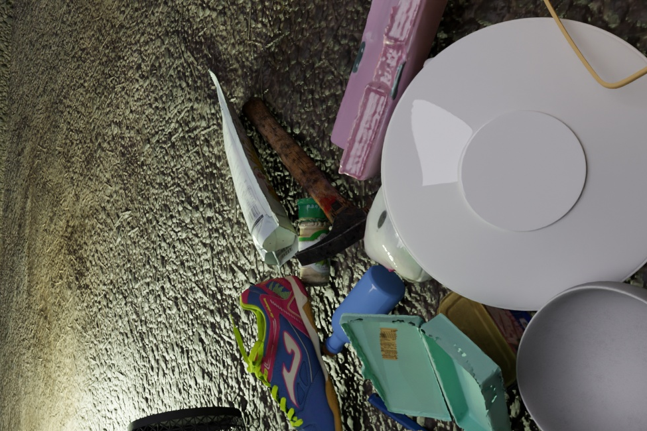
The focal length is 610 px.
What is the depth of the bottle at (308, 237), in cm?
75.2
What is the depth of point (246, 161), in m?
0.820
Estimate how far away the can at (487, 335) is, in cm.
53.5
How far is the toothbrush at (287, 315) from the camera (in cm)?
82.2
